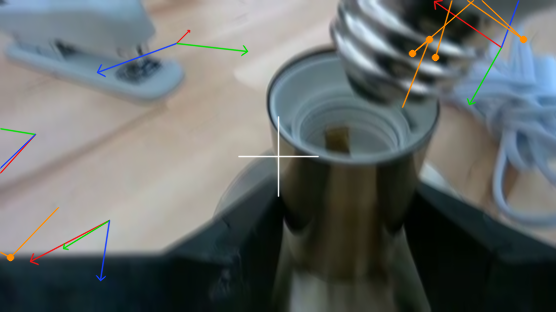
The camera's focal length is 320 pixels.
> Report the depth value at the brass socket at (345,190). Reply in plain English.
It's roughly 7 cm from the lens.
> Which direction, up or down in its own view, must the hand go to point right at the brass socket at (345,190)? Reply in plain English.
Needs to go up.
